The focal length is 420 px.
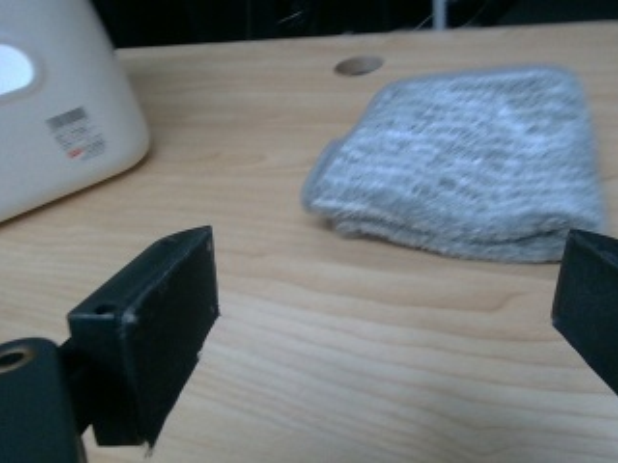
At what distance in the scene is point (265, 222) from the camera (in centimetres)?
26.4

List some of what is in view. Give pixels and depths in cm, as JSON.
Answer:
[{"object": "bin", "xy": [22, 116], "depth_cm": 28.6}, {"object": "grey cloth", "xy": [466, 164], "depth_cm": 22.8}]

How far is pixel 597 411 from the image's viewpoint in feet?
0.46

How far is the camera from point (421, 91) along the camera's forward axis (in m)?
0.29

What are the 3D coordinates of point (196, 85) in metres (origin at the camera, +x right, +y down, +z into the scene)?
(-0.121, -0.159, 0.466)

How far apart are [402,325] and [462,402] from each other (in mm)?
42

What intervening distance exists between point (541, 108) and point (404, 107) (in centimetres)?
8.5

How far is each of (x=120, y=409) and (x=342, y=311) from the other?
141mm

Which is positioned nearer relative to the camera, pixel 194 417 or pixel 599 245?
pixel 599 245

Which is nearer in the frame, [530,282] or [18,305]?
[530,282]

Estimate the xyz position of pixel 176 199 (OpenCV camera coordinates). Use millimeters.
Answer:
(-93, -23, 306)

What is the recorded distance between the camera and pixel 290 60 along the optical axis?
465mm

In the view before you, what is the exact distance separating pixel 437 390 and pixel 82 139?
28.7 cm

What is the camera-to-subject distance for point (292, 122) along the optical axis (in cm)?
35.5

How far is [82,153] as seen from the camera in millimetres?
314

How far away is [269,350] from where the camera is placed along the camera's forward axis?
19.4 cm

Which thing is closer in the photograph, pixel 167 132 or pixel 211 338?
pixel 211 338

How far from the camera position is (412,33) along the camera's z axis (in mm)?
449
